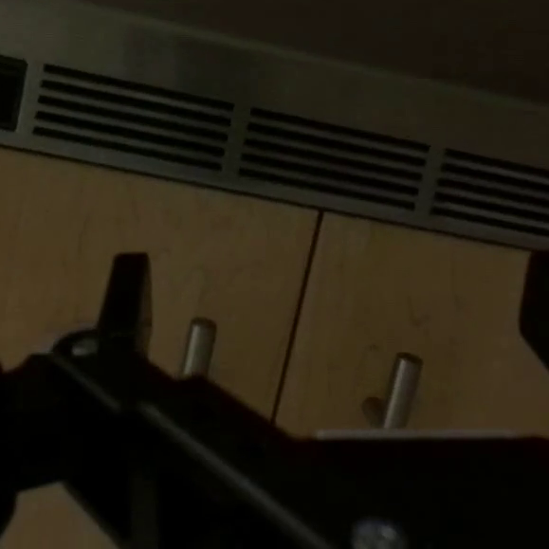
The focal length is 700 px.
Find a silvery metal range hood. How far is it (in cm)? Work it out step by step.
Position in the image: (160, 100)
Edges: (187, 181), (219, 35)
Size in pixels = sqrt((219 - 187)^2 + (181 - 35)^2) = 149 px
True size: about 6.3 cm
Depth = focal length * true size / size in pixels = 700 * 6.3 / 149 = 29.6 cm
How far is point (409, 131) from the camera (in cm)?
30.3
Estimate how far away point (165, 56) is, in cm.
28.9
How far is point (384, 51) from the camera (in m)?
0.28
